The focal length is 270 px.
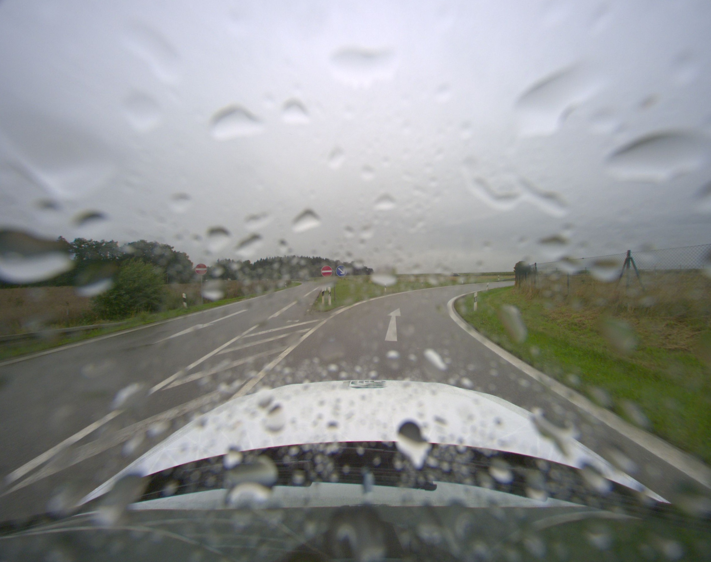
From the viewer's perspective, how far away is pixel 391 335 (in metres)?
7.16

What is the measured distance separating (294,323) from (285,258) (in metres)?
8.92

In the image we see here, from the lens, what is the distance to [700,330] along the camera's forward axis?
554cm

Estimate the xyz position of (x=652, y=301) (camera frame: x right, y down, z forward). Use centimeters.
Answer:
(775, 58, 706)

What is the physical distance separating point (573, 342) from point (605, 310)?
123 inches

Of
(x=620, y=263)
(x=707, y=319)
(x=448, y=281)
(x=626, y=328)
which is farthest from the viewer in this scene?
(x=448, y=281)

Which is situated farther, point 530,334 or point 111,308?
point 111,308

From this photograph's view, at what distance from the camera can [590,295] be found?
962cm

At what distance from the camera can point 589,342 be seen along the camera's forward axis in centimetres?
658

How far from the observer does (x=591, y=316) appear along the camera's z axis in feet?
27.3

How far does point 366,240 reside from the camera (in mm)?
17648

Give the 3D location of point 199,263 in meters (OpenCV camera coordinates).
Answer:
(-10.72, -1.03, 17.67)

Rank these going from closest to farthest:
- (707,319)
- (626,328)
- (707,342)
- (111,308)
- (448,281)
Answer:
(707,342) < (707,319) < (626,328) < (111,308) < (448,281)

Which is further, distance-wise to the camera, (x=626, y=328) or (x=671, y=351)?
(x=626, y=328)

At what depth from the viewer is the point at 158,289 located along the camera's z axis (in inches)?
605

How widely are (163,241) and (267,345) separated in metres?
15.1

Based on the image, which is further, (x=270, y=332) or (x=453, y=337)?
(x=270, y=332)

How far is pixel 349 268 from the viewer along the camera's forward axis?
58.2 feet

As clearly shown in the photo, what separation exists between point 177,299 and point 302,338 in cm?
1783

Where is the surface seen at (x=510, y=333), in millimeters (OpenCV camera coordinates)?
(4197, 1489, 7456)

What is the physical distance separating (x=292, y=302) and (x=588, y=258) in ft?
48.2

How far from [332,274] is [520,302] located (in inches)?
436

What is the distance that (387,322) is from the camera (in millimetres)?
9418
